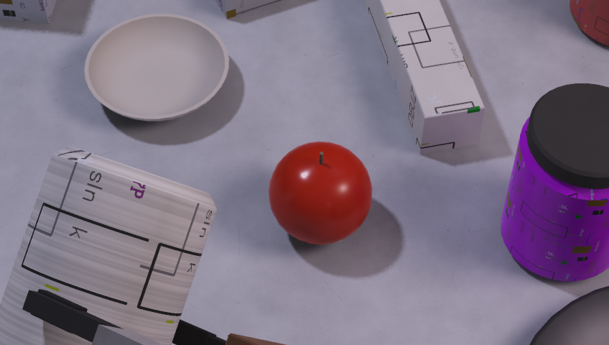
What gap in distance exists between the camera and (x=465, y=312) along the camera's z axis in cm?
76.9

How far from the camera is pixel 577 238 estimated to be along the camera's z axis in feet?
2.425

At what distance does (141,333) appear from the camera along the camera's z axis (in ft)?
1.818

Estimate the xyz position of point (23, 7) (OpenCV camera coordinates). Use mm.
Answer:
(-218, -128, 918)

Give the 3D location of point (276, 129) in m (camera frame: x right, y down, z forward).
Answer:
(-0.020, -0.031, 0.864)

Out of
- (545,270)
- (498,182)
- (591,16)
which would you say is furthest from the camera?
(591,16)

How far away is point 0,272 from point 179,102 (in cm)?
18.4

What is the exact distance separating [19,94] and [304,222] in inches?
10.29

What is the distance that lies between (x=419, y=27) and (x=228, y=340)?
46.3 centimetres

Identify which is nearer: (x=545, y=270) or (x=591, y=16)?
(x=545, y=270)

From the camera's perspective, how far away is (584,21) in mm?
912

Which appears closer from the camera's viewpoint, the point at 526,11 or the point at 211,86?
the point at 211,86

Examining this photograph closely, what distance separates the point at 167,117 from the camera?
84.1 cm

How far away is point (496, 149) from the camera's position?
0.854 m

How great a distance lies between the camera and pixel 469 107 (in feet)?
2.703

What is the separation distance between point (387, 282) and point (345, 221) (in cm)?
5.4

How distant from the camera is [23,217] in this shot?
0.815 metres

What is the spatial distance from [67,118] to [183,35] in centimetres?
11.0

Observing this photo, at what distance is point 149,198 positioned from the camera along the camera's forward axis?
548 millimetres

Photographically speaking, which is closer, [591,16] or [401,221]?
[401,221]

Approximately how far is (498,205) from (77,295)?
36.9 centimetres

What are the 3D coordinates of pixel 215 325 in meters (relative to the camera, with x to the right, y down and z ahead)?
(-0.057, 0.098, 0.763)

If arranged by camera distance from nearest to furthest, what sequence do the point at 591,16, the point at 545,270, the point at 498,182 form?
the point at 545,270 < the point at 498,182 < the point at 591,16
